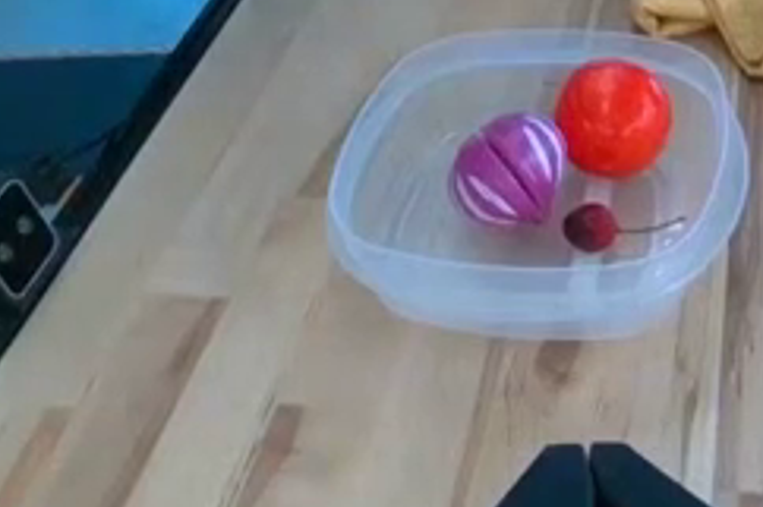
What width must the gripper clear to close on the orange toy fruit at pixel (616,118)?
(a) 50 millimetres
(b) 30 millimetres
a
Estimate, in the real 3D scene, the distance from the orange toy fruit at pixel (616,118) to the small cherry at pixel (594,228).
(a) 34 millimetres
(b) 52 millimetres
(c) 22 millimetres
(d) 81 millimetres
b
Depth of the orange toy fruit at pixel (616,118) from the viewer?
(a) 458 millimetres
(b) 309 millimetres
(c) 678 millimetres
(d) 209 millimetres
a
